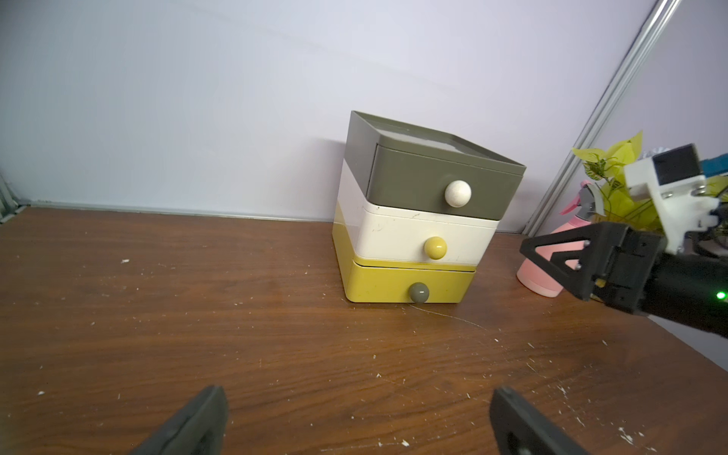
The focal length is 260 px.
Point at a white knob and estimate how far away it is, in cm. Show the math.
Position in the image: (458, 193)
Edge pixels: (448, 203), (467, 184)
Size in pixels = √((467 - 448)² + (203 - 184)²) = 27 px
Physical size ≈ 3.0 cm
Distance = focal length × physical size / size in pixels = 260 × 3.0 / 27 = 28.9 cm
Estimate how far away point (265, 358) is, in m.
0.275
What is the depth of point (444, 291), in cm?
40.5
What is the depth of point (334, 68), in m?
0.449
